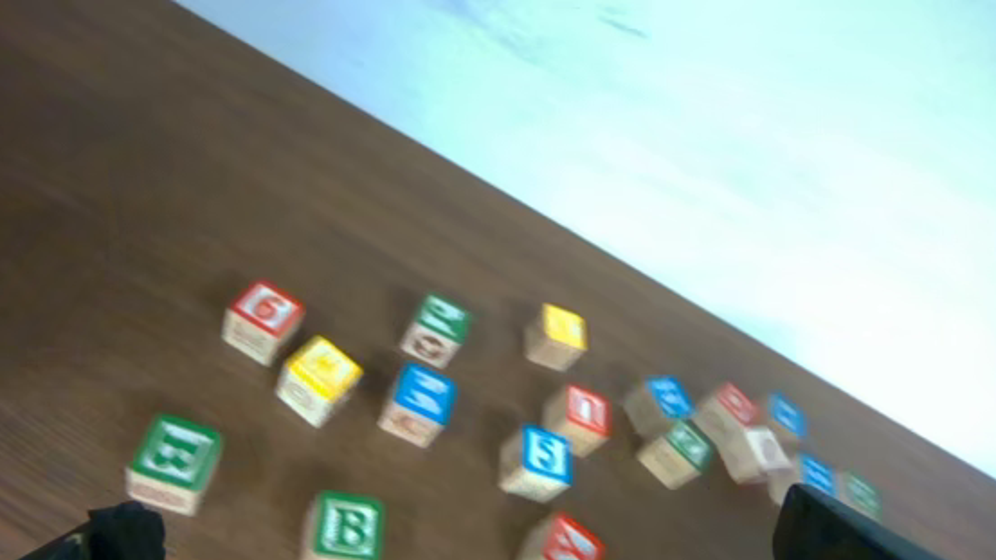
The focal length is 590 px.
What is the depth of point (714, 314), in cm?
55.7
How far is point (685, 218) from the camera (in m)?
0.502
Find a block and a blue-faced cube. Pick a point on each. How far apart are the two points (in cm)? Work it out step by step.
Block: at (181, 451), depth ≈ 26.1 cm
Blue-faced cube: at (535, 451), depth ≈ 33.9 cm
Difference across the image ≈ 17.1 cm
Depth difference = 33.9 - 26.1 = 7.8 cm
Distance = √(difference across the image² + depth difference²) = √(17.1² + 7.8²) = 18.8 cm
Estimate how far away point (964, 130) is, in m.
0.397
